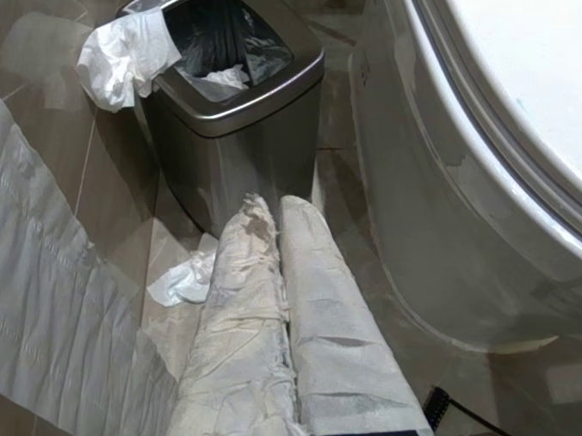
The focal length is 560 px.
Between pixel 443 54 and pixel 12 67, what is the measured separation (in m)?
0.32

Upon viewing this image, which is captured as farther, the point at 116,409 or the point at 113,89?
the point at 113,89

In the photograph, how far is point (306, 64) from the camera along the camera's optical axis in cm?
60.4

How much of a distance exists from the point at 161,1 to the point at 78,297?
1.538 ft

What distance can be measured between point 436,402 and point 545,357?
0.505ft

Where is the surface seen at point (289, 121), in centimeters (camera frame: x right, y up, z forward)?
(-0.3, 10.5, 63.0)

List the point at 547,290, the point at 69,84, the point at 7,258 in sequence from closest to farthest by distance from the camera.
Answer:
1. the point at 7,258
2. the point at 547,290
3. the point at 69,84

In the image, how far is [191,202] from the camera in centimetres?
75.1

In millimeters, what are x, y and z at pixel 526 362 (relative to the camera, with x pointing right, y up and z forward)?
(291, -182, 723)

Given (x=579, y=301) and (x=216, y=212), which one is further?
(x=216, y=212)

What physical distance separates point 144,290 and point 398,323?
35.7 cm

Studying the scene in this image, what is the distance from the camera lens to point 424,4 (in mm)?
448

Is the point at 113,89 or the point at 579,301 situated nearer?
the point at 579,301

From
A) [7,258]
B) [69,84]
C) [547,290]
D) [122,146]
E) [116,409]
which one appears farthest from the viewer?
[122,146]

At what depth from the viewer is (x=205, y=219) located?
76.8 cm

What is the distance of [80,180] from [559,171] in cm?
42.0

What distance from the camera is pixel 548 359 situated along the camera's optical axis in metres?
0.73

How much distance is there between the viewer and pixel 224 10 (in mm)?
702

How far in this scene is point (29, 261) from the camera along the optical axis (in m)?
0.24

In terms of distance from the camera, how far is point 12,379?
0.720 ft

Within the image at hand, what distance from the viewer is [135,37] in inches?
23.42

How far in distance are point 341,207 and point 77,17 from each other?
47.0 cm

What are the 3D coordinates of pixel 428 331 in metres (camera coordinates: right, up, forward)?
(0.179, -0.152, 0.756)
